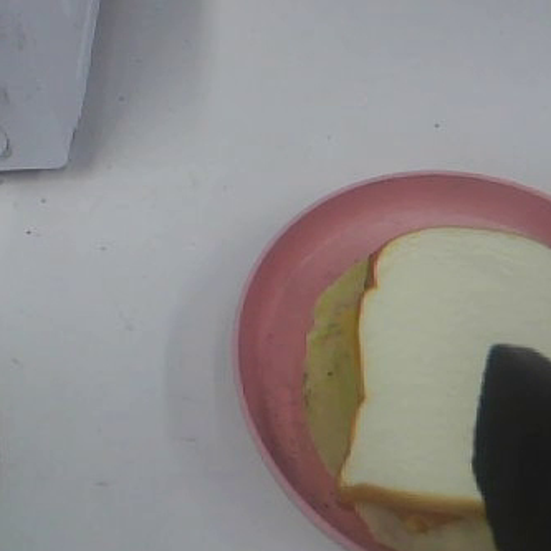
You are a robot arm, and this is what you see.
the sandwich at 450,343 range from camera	35.9 cm
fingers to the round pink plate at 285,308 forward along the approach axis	27.1 cm
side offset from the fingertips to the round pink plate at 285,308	3.2 cm to the right
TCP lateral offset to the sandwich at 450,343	9.8 cm to the right
